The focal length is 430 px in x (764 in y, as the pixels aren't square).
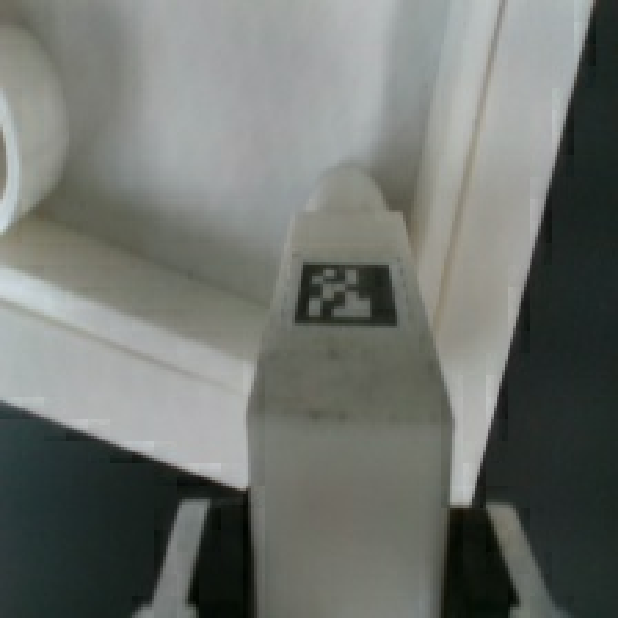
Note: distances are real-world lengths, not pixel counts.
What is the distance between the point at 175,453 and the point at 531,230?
11.6 centimetres

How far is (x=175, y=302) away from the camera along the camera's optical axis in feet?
0.500

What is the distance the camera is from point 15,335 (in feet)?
0.465

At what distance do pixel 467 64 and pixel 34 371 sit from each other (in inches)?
5.63

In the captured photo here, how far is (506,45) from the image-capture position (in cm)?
11.2

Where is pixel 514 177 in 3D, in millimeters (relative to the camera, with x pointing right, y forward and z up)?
(54, 118, 19)

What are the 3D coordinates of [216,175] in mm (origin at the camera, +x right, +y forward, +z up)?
(-34, 154, 26)

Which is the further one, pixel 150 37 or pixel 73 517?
pixel 73 517

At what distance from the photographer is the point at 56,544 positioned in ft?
0.651

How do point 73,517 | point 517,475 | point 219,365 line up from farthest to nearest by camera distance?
point 73,517 → point 517,475 → point 219,365

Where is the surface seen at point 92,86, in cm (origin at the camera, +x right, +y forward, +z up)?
(-7.6, 15.0, 4.2)

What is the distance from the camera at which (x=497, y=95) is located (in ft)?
0.375

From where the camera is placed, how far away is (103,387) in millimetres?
143

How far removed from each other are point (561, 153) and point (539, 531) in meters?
0.087

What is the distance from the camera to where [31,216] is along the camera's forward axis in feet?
0.529

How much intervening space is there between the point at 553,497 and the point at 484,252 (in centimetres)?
8.6

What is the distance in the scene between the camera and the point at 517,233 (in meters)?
0.121

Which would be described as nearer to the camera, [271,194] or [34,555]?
[271,194]

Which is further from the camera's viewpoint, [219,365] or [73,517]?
[73,517]

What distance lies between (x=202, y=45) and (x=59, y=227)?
0.067 meters

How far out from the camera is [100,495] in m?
0.190

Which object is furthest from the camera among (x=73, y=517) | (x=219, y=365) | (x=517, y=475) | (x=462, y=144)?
(x=73, y=517)

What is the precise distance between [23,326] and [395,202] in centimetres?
12.5
